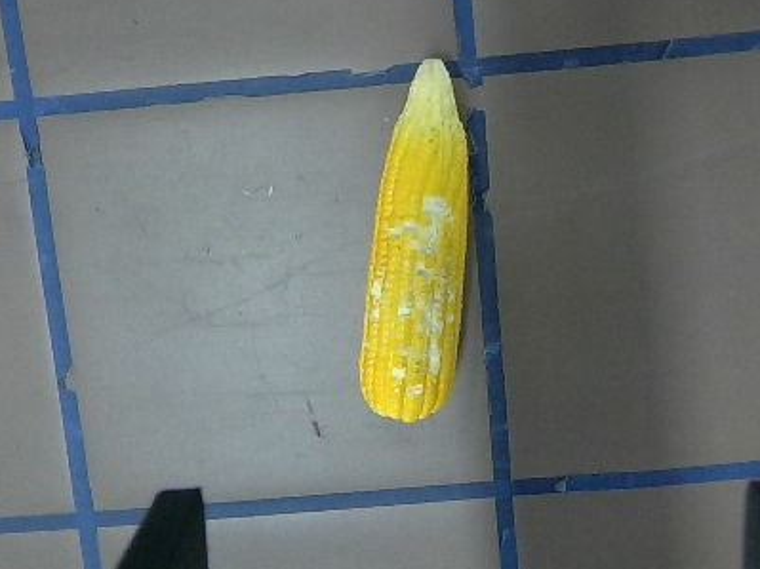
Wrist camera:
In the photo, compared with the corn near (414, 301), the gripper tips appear lower.
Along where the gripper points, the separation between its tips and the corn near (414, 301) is 28.1 cm.
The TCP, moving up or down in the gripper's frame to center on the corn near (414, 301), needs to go 2.9 cm down.
